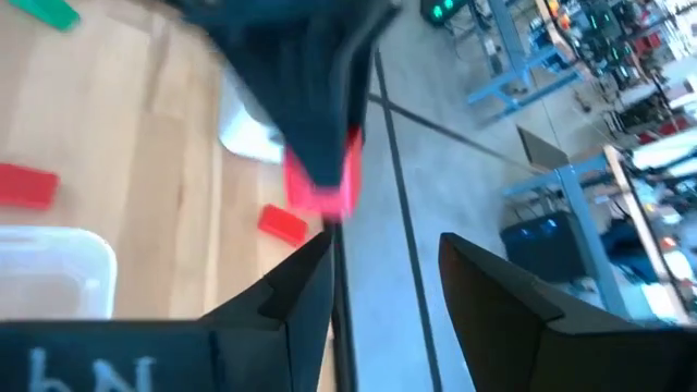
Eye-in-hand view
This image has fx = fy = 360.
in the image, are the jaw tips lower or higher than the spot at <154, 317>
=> The jaw tips are higher in the image.
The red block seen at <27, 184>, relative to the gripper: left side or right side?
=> Looks like left.
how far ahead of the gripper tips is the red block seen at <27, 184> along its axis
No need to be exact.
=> Still 0.18m.
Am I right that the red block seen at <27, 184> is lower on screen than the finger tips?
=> No.
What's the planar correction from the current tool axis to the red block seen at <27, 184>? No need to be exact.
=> You'd move 0.28m to the left and 0.04m down.
